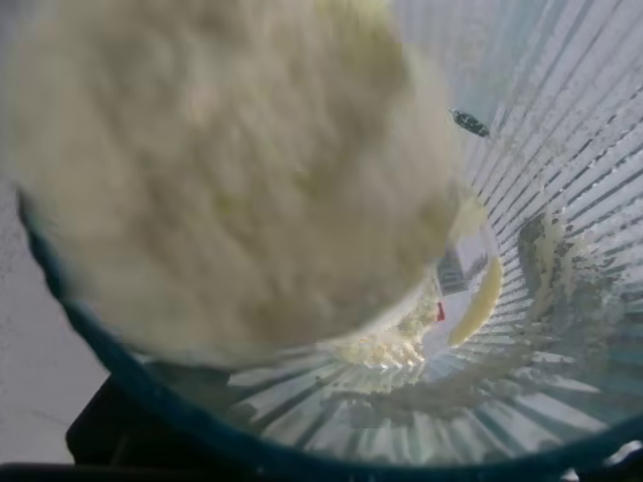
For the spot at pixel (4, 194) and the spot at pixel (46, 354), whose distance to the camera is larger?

The spot at pixel (46, 354).

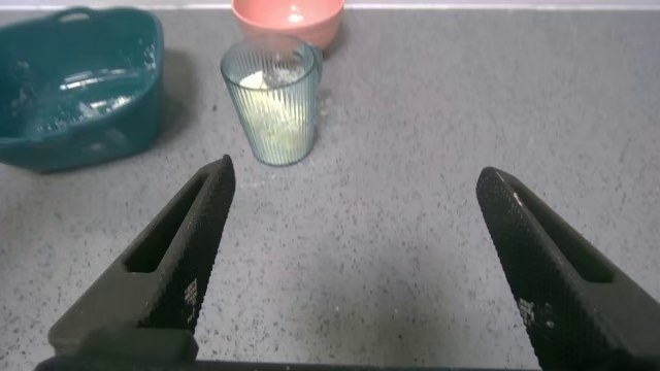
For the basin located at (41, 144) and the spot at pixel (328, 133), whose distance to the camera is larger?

The spot at pixel (328, 133).

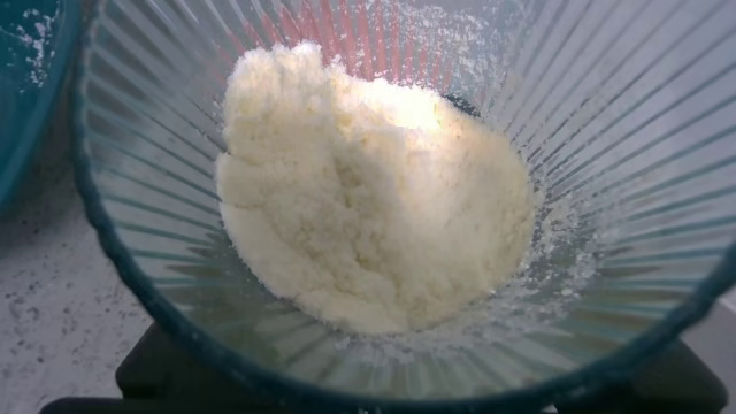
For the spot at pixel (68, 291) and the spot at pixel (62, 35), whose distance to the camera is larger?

The spot at pixel (68, 291).

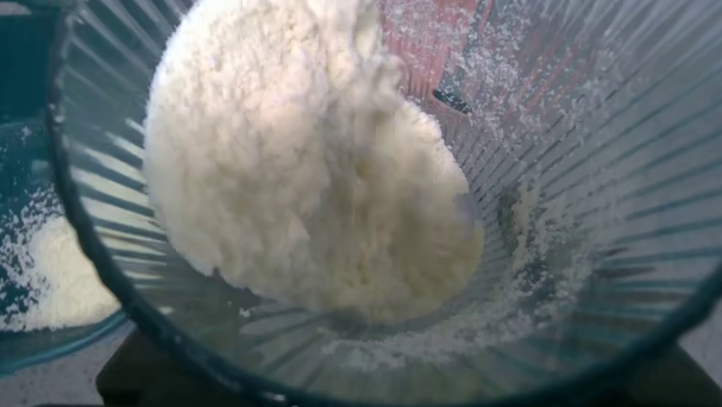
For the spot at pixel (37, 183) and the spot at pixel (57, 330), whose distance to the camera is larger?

The spot at pixel (37, 183).

